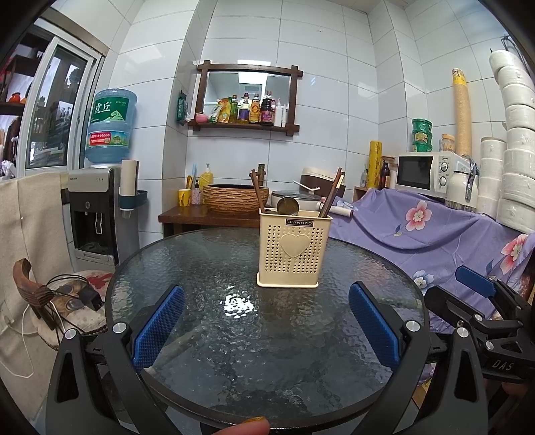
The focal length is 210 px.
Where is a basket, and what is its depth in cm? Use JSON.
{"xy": [292, 242], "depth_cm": 39.3}
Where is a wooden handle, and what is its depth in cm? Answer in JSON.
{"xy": [253, 172], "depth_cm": 42.8}
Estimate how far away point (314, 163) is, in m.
1.436
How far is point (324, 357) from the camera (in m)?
0.235
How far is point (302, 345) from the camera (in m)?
0.262
